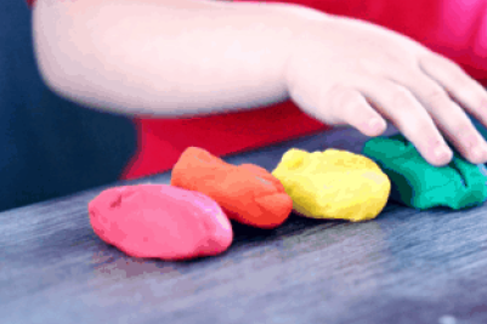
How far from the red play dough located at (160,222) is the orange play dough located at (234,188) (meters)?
approximately 0.039 m

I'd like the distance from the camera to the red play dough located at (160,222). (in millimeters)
approximately 501 mm

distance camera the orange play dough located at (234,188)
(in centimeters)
approximately 52.4 cm

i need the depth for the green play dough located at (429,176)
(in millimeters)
approximately 543 mm

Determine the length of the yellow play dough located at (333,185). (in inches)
approximately 2.1 in

